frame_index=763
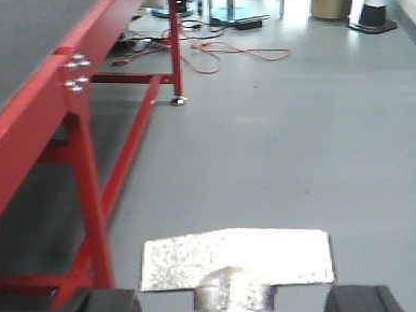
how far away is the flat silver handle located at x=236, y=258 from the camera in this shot 0.19 m
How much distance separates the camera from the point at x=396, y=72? 2.69 m
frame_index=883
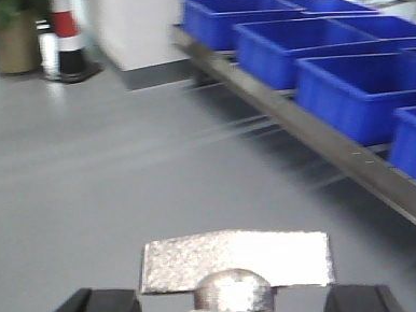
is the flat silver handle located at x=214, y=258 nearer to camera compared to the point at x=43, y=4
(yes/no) yes
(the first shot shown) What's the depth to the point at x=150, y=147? 2.18 m
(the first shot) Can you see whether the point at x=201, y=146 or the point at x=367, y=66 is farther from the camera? the point at x=367, y=66
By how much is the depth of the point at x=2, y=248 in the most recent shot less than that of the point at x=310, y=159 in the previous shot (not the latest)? 0.37 m
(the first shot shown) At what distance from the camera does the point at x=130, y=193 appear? 1.93 m
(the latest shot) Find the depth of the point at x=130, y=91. 2.64 m
